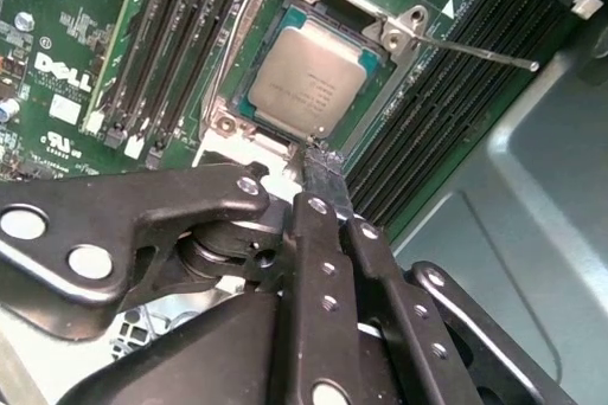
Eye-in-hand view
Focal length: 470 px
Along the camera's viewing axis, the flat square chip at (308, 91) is 20.9 cm out.
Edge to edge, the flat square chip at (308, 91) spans 4.3 cm.
